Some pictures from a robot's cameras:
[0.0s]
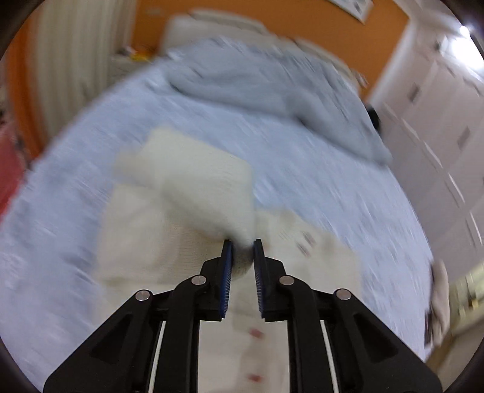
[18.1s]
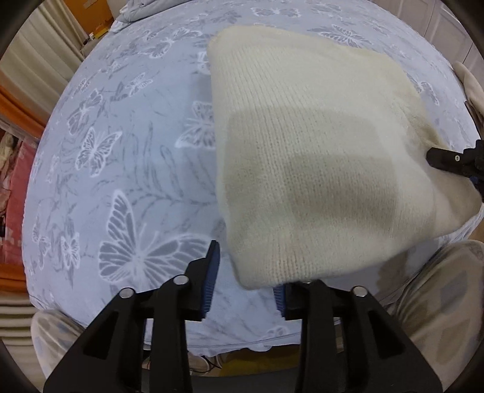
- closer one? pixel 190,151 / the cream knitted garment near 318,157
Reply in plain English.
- Looking at pixel 190,151 and the cream knitted garment near 318,157, the camera sits closer to the cream knitted garment near 318,157.
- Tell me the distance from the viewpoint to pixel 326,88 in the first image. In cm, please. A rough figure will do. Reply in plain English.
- Looking through the camera, pixel 326,88 in the first image is about 108cm away.
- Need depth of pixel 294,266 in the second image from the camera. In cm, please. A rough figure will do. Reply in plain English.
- Looking through the camera, pixel 294,266 in the second image is about 8cm away.
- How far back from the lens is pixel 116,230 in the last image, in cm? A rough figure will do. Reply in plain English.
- The scene depth at pixel 116,230 in the last image is 18cm.
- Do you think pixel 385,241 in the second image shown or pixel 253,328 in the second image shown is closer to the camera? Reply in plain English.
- Checking pixel 385,241 in the second image shown against pixel 253,328 in the second image shown, the one with less depth is pixel 385,241 in the second image shown.
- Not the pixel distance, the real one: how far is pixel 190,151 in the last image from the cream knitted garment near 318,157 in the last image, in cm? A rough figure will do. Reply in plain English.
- The 3D distance between pixel 190,151 in the last image and the cream knitted garment near 318,157 in the last image comes to 15cm.
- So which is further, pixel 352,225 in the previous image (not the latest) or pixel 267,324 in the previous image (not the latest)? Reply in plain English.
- Of the pair pixel 352,225 in the previous image (not the latest) and pixel 267,324 in the previous image (not the latest), the one farther out is pixel 352,225 in the previous image (not the latest).
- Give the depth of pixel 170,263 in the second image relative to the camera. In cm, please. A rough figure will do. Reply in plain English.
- Pixel 170,263 in the second image is at a depth of 16cm.
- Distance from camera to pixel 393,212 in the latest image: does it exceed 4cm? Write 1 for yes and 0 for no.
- 1
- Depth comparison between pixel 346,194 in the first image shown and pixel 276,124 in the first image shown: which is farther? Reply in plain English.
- Out of pixel 346,194 in the first image shown and pixel 276,124 in the first image shown, the one further from the camera is pixel 276,124 in the first image shown.
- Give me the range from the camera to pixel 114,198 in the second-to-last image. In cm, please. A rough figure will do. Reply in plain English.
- Pixel 114,198 in the second-to-last image sits 31cm from the camera.
